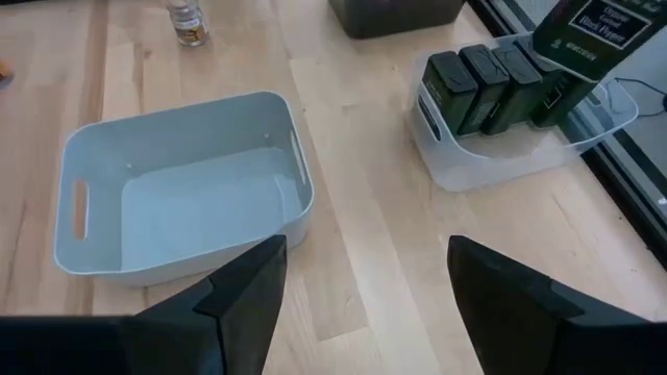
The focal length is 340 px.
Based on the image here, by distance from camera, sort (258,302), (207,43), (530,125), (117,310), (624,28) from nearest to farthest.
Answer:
(258,302) → (624,28) → (117,310) → (530,125) → (207,43)

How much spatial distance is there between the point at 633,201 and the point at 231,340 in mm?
432

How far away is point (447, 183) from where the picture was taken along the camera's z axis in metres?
0.361

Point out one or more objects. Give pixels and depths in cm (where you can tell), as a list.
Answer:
- clear bin (521, 136)
- box (589, 36): 26.9 cm
- empty white bin (189, 188): 35.5 cm

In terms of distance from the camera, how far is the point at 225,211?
0.345m

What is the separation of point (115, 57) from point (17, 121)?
135mm

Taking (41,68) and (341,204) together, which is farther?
(41,68)

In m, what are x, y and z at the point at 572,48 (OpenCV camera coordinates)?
(0.200, -0.119, 0.282)

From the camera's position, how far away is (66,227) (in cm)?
25.5

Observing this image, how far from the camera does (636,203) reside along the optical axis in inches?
13.48

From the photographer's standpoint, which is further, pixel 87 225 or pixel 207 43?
pixel 207 43

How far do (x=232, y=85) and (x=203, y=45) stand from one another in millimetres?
91

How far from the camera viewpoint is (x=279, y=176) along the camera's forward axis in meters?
0.366

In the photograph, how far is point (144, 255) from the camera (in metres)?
0.320

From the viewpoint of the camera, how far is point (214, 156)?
372 mm

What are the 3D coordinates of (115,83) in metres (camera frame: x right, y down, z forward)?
(-0.280, -0.133, 0.423)

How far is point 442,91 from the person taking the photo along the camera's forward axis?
330mm

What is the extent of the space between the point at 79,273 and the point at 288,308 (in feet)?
0.526
